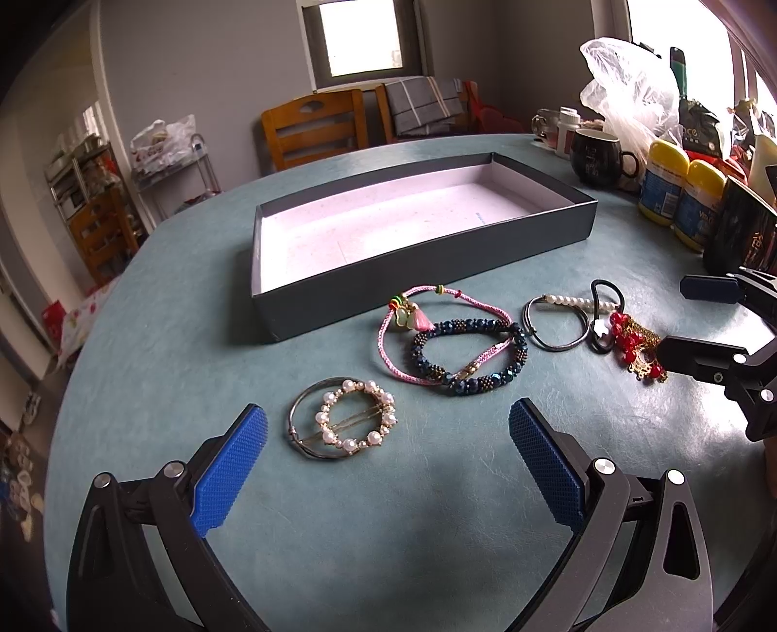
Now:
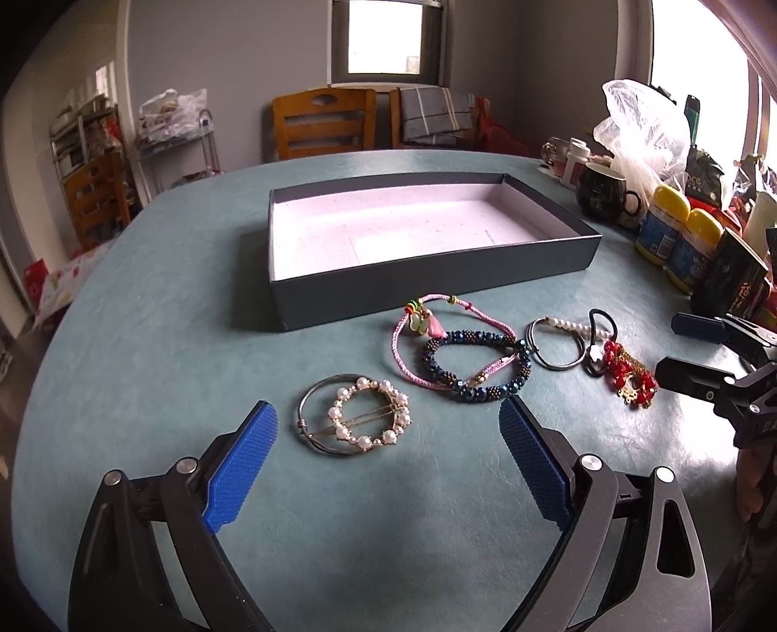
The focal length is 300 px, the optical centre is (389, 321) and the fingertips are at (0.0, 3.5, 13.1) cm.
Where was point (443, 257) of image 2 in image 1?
[428, 246]
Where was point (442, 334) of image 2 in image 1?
[429, 326]
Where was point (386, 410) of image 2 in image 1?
[374, 411]
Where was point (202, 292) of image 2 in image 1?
[201, 314]
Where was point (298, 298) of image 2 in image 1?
[283, 308]
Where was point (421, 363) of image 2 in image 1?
[409, 359]
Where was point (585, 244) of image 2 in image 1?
[580, 212]
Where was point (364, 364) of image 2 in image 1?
[353, 366]
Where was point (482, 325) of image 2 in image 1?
[474, 312]
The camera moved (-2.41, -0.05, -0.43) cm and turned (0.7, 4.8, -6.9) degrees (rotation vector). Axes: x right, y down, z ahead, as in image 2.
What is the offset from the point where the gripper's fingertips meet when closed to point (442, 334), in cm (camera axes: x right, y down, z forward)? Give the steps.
Match in image 1: (429, 326)
Lens distortion: small
With the camera's turn undone = (429, 326) rotated by (-0.7, -4.8, 6.9) degrees = (403, 333)
Disparity in x = 403 − 442 = -39 px
Pixels from centre = 403 − 389 = 14 px
Depth = (focal length × move right − pixels from centre × move ahead) / disparity = (300 × (-2.41) − 14 × (-0.43)) / (-39) = (-723 − (-6.02)) / (-39) = -716.98 / (-39) = 18.4 cm
Right of the camera = (x − centre x) × depth / focal length = (442 − 389) × 18.4 / 300 = 3.3 cm
Down from the camera = (y − centre y) × depth / focal length = (334 − 321) × 18.4 / 300 = 0.8 cm
Offset = (right, down, depth) − fingertips = (3.3, 0.8, 18.4) − (0.0, 3.5, 13.1) = (3.3, -2.7, 5.3) cm
Is that point where the fingertips would close? no
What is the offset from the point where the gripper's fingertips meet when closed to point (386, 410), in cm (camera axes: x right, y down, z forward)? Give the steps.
Match in image 1: (374, 411)
Lens distortion: small
With the camera's turn undone = (374, 411) rotated by (-0.7, -4.8, 6.9) degrees = (337, 412)
Disparity in x = 337 − 386 = -49 px
Pixels from centre = 337 − 389 = -52 px
Depth = (focal length × move right − pixels from centre × move ahead) / disparity = (300 × (-2.41) − (-52) × (-0.43)) / (-49) = (-723 − 22.36) / (-49) = -745.36 / (-49) = 15.2 cm
Right of the camera ≈ -0.1 cm
Down from the camera ≈ 4.7 cm
Offset = (right, down, depth) − fingertips = (-0.1, 4.7, 15.2) − (0.0, 3.5, 13.1) = (-0.1, 1.2, 2.1) cm
Is that point where the fingertips would close? no
